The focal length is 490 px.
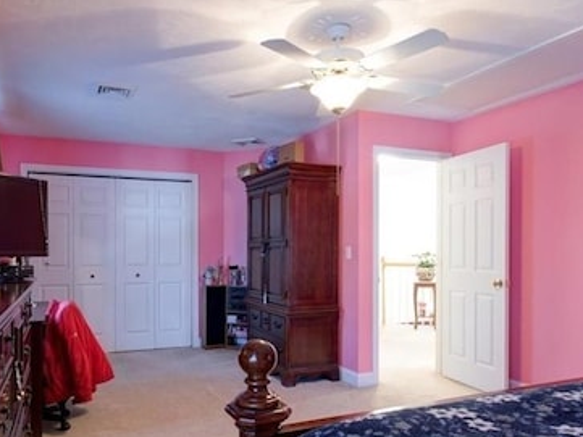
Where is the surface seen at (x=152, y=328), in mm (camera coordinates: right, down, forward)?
(-1684, 1327, 5692)

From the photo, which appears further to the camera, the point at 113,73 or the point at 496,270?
the point at 496,270

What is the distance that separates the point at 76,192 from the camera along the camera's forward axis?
212 inches

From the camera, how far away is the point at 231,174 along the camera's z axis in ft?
20.3

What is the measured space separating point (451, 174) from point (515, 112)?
0.72 m

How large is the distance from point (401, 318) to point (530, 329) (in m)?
4.18

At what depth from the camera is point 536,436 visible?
1.05 m

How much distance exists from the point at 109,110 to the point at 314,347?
9.16ft

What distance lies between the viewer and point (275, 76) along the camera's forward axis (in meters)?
3.52

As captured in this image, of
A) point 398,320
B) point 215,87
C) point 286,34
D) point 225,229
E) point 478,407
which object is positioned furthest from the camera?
point 398,320

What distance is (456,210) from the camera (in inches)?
180

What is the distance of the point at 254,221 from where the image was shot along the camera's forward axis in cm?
513

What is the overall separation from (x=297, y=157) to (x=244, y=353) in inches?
158

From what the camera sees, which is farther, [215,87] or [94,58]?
[215,87]

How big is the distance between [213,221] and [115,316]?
1665 mm

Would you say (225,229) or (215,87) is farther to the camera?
(225,229)

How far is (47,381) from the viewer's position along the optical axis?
295 centimetres

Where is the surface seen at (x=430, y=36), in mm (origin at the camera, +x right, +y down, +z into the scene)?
(572, -760, 2213)

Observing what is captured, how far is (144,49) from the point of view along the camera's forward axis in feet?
9.75

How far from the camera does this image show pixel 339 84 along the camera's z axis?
2.67 metres

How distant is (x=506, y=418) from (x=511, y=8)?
223 cm

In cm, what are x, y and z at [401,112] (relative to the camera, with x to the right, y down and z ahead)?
(94, -92, 451)

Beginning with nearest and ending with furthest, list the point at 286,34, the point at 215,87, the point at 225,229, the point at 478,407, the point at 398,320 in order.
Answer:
the point at 478,407 < the point at 286,34 < the point at 215,87 < the point at 225,229 < the point at 398,320
